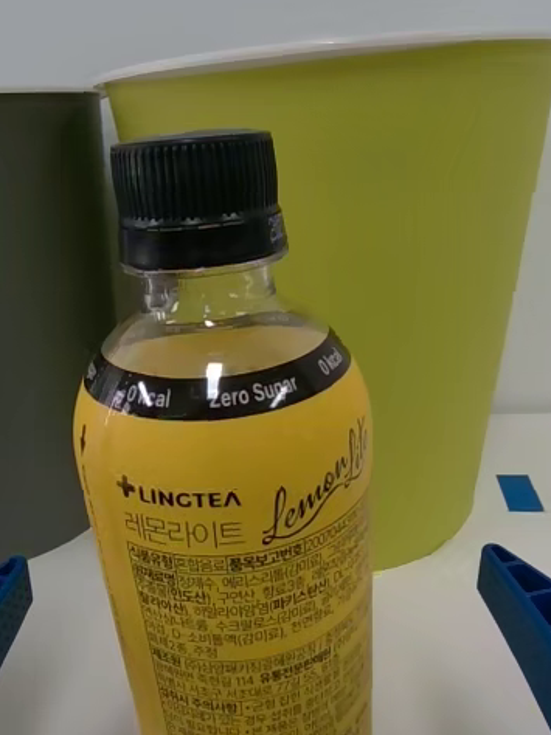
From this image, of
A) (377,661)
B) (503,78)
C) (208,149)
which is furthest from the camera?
(377,661)

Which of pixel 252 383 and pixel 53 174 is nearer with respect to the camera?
pixel 252 383

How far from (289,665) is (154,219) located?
0.090 meters

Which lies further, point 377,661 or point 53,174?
point 53,174

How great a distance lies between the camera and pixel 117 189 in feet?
0.359

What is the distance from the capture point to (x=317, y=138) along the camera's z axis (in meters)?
0.205

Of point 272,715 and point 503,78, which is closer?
point 272,715

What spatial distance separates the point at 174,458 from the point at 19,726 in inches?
7.74

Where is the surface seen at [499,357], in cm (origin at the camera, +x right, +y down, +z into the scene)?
(10.7, -0.4, 29.6)

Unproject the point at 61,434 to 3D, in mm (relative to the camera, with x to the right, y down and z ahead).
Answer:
(-111, 35, 311)

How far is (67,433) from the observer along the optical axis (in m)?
0.315

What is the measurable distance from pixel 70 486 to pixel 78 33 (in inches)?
10.75

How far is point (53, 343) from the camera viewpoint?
29.5 cm

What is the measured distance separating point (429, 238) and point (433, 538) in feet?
0.512

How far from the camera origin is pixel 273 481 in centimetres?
10.4

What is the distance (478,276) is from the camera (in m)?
0.251

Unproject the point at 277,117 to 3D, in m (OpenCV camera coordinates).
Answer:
(0.000, -0.082, 0.203)

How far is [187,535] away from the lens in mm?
106

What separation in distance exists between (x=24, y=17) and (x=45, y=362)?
228mm

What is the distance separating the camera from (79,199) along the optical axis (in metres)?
0.294

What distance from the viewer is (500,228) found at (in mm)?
248

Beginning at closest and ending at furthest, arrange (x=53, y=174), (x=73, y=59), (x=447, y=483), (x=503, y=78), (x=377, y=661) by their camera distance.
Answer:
(x=503, y=78)
(x=377, y=661)
(x=53, y=174)
(x=447, y=483)
(x=73, y=59)

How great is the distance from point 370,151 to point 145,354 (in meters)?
0.134
